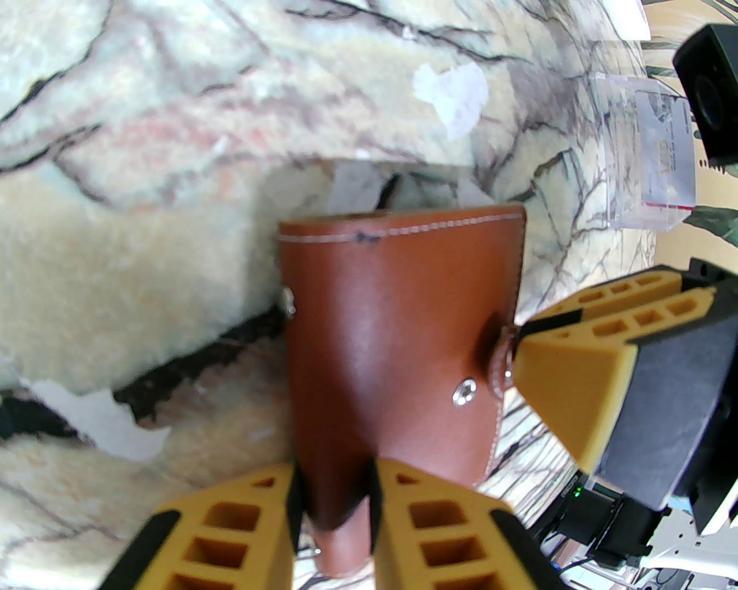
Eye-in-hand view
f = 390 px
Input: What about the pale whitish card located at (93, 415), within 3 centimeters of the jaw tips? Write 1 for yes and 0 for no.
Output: 0
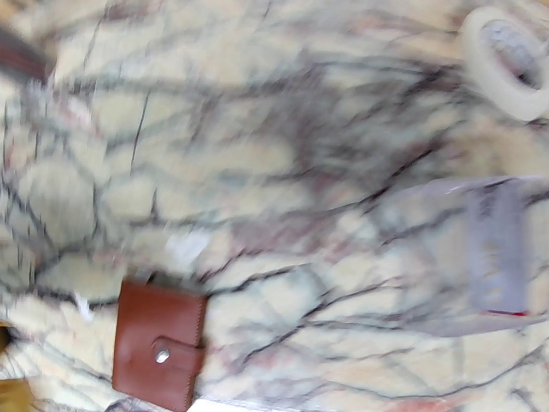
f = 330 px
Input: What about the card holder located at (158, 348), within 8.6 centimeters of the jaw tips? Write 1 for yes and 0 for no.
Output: 0
